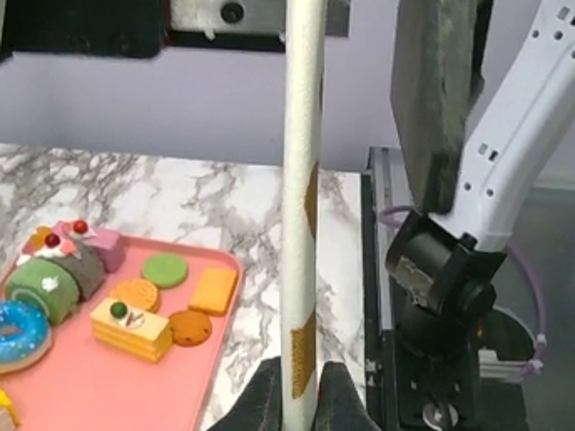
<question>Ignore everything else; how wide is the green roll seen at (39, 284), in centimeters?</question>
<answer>Around 4.1 cm.</answer>
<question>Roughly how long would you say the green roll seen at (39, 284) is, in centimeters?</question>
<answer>Around 6.1 cm.</answer>
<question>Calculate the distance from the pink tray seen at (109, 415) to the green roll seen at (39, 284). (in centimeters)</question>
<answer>Around 13.4 cm.</answer>
